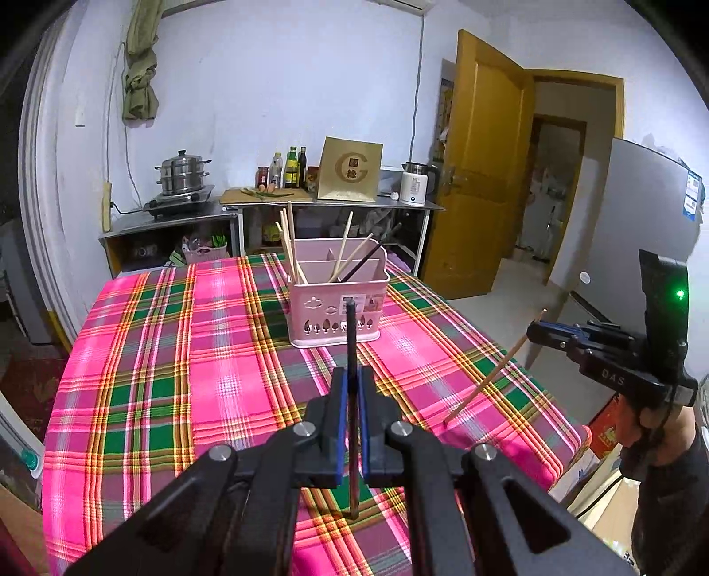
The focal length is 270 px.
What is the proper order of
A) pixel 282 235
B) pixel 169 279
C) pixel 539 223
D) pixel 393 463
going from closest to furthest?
pixel 393 463, pixel 282 235, pixel 169 279, pixel 539 223

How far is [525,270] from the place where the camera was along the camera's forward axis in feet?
9.487

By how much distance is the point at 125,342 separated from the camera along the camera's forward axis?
35.1 cm

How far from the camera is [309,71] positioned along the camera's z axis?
1.162 meters

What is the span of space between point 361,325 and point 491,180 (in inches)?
67.70

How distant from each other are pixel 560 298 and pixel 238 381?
3.166 metres

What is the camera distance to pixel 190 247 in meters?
1.129

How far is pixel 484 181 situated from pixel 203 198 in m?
1.670

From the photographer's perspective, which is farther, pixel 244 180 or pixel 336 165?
pixel 244 180

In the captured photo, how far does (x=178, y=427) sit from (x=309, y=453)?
11.31 inches

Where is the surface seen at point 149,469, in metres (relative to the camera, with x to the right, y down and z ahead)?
(-0.226, 0.184, 0.199)

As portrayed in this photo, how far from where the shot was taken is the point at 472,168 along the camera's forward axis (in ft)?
4.753

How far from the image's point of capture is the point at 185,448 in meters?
0.237

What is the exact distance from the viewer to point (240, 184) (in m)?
1.431

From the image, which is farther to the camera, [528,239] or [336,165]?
[528,239]

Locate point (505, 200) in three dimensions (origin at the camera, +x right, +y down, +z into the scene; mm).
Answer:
(1160, -782, 1698)

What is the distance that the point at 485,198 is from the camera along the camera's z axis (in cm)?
161.6

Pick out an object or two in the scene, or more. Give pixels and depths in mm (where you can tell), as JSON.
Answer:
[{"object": "open yellow door", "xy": [482, 177], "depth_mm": 1509}, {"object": "black chopstick", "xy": [349, 336]}]
